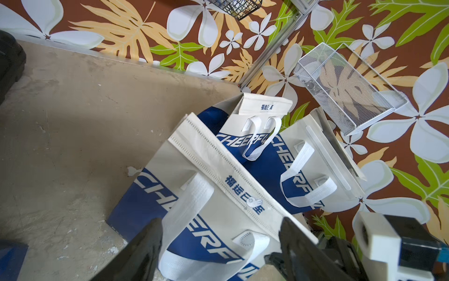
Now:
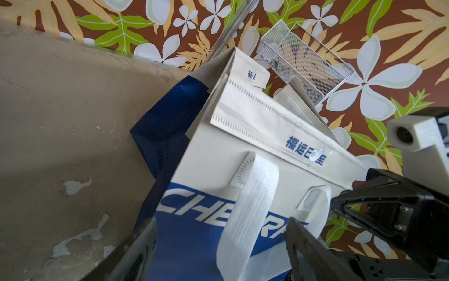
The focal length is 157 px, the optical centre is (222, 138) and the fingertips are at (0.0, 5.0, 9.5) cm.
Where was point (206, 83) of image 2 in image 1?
[227, 111]
